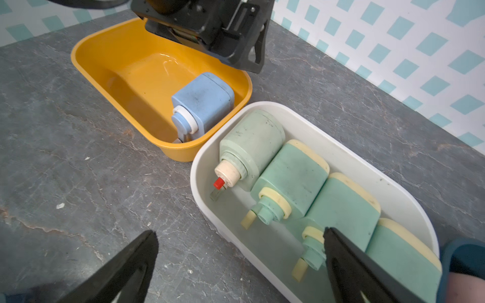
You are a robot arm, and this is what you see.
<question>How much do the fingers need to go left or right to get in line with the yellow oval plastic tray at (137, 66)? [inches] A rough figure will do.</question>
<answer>left: 8</answer>
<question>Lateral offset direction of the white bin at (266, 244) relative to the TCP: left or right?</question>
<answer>right</answer>
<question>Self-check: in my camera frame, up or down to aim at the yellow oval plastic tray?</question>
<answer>up</answer>
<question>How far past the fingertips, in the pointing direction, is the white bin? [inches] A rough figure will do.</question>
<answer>3</answer>
